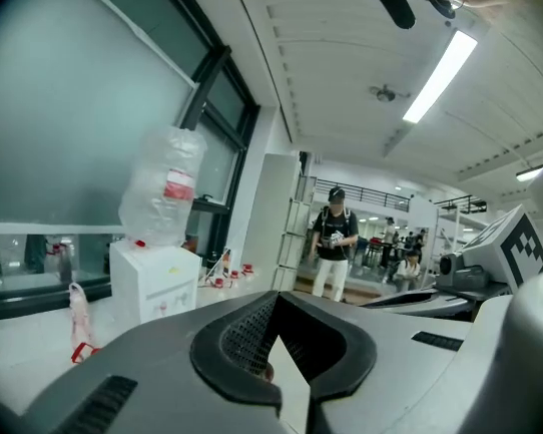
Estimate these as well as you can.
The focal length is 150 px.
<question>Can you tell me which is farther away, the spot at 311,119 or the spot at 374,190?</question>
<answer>The spot at 374,190.</answer>
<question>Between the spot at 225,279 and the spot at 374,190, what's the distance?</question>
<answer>Approx. 17.5 feet.</answer>
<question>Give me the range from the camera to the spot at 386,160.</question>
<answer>Approx. 8.4 feet.</answer>
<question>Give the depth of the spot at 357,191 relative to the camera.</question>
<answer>Approx. 15.5 feet.</answer>
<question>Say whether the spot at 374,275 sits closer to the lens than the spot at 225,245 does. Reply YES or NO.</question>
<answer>NO.</answer>
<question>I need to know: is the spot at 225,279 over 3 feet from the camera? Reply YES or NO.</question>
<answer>YES.</answer>
